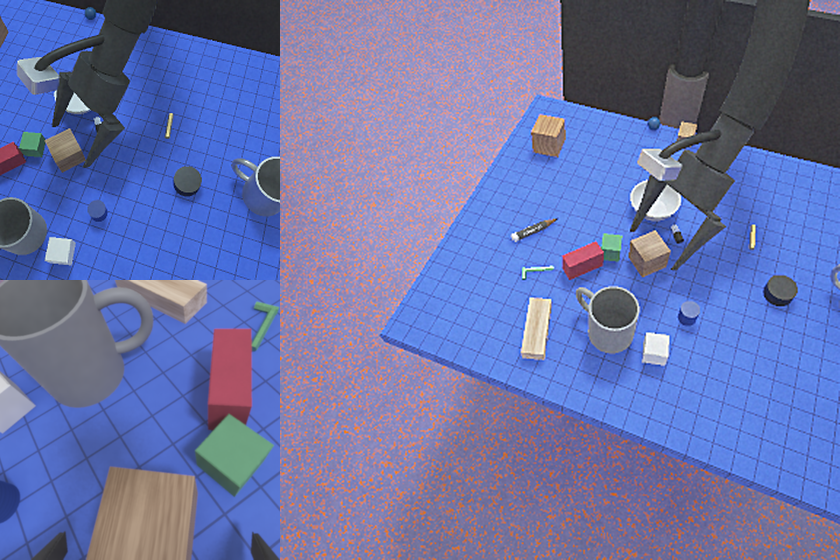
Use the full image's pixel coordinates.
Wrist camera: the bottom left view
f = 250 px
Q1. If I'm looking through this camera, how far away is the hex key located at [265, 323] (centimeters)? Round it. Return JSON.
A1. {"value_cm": 23}

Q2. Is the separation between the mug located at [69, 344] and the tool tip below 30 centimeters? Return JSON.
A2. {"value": true}

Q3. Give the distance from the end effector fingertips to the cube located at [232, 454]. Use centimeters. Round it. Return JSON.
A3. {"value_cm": 7}

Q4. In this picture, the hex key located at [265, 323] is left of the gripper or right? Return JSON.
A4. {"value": "right"}

